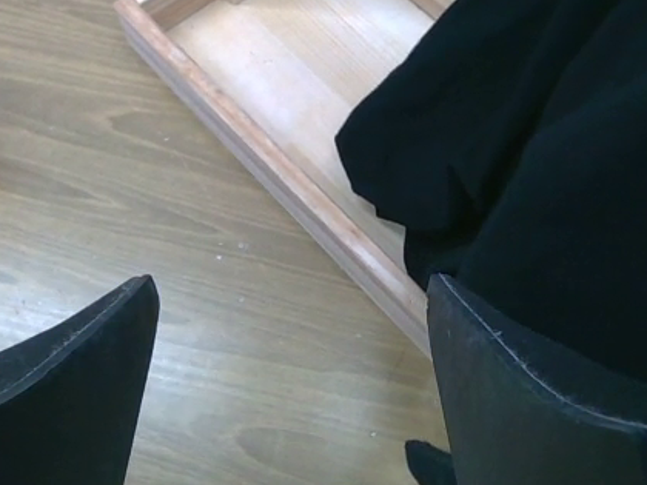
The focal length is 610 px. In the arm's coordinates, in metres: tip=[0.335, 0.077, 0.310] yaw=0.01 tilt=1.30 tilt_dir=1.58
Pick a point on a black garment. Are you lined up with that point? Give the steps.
Black garment: pixel (558, 147)
Spot straight below the gripper: (300, 419)
Error right in the image ≈ 0.089 m
Error up in the image ≈ 0.059 m
Image right, in the arm's axes = (cos(yaw), sin(yaw)) = (cos(0.01), sin(0.01)) = (1.000, 0.010)
Image up, in the arm's axes = (-sin(yaw), cos(yaw)) = (-0.010, 1.000)
Move = error right · image right + error up · image up = 0.089 · (1.000, 0.010) + 0.059 · (-0.010, 1.000) = (0.088, 0.060) m
Goal = tip + move = (0.335, 0.077) + (0.088, 0.060) = (0.423, 0.137) m
Distance to move = √(0.088² + 0.060²) = 0.107 m
Lined up (within 0.02 m)? 0.107 ≥ 0.02, so no
